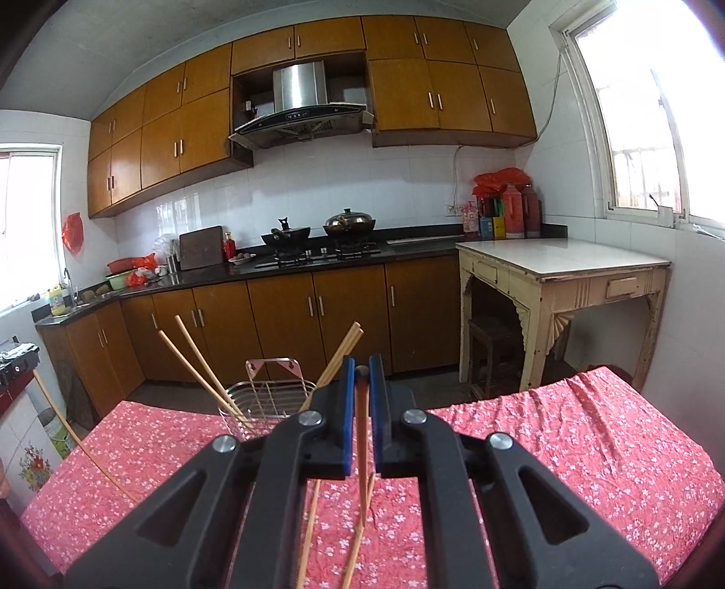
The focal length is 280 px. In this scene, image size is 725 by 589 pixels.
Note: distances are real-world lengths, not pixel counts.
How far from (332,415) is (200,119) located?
202.5 cm

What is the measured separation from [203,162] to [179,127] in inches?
15.22

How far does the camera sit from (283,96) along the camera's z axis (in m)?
1.38

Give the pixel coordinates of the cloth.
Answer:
[589, 453]

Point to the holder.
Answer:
[268, 401]

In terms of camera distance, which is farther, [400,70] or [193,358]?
[193,358]

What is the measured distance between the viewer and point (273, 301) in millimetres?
1464

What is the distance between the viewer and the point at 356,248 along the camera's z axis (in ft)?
5.36

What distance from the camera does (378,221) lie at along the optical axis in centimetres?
191.1

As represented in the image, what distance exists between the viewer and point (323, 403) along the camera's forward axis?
8.7cm

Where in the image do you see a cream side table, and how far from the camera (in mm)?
[562,272], 606 mm

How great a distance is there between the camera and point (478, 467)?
0.06 m

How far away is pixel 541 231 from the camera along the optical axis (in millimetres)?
1615

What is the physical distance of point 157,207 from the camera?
183.8 cm

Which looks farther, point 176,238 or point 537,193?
point 176,238

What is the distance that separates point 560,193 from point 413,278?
113.2 centimetres

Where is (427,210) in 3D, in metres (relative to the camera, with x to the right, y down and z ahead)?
(0.468, -0.604, 1.893)

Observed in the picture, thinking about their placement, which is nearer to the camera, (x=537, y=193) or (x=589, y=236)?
(x=589, y=236)

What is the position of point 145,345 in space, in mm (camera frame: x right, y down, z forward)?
(-1565, 366, 1549)

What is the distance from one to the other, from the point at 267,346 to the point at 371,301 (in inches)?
26.02
